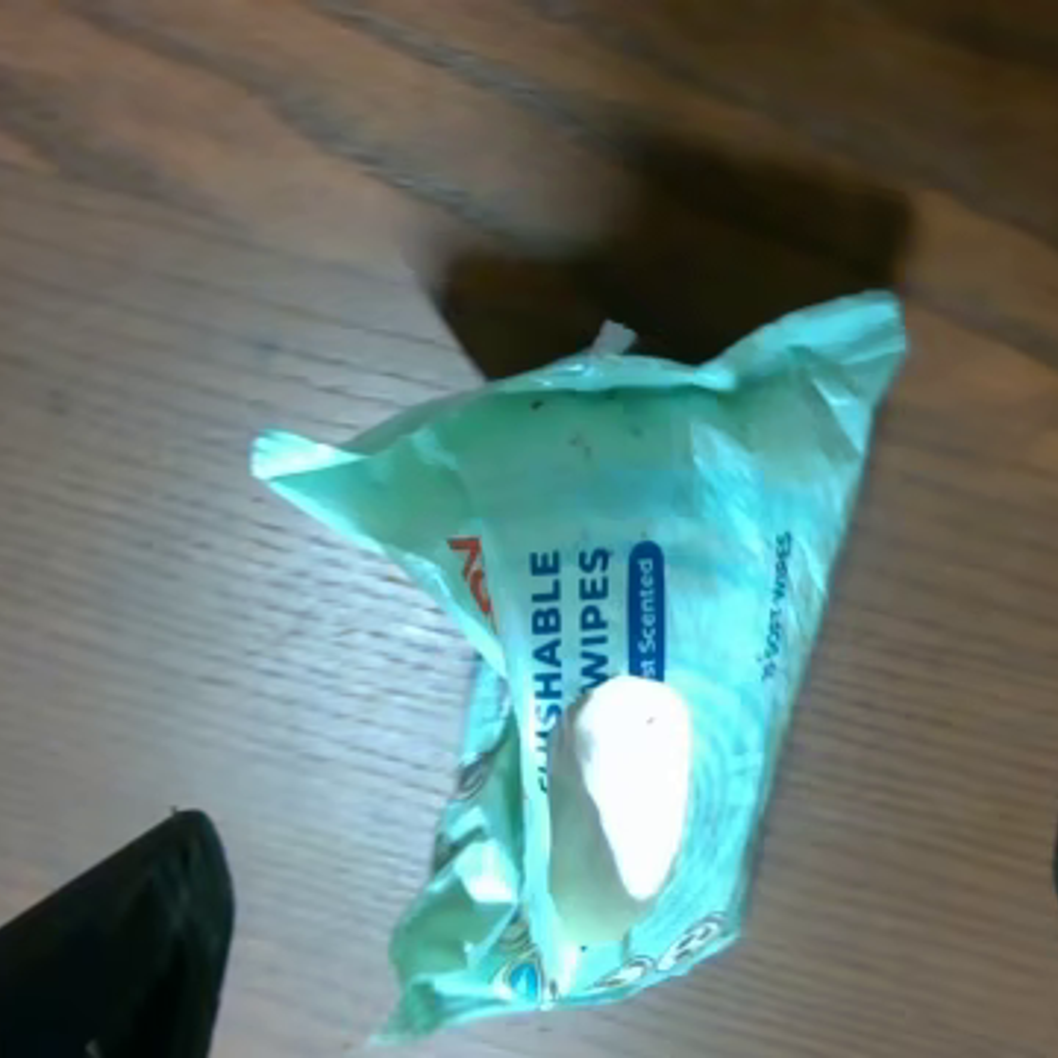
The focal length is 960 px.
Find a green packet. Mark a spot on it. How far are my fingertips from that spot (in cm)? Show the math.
Where the fingertips would meet: at (612, 875), depth ≈ 9.5 cm
Green packet: at (606, 501), depth ≈ 11.0 cm
Forward = object depth − fingertip depth = 11.0 − 9.5 = 1.5 cm
Right of the fingertips ≈ -0.1 cm
Down from the fingertips ≈ -3.8 cm
Total distance = √(forward² + right² + down²) = √(1.5² + (-0.1)² + (-3.8)²) = 4.1 cm
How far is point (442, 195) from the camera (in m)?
0.140
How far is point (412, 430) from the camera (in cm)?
11.3
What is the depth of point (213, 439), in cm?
15.7
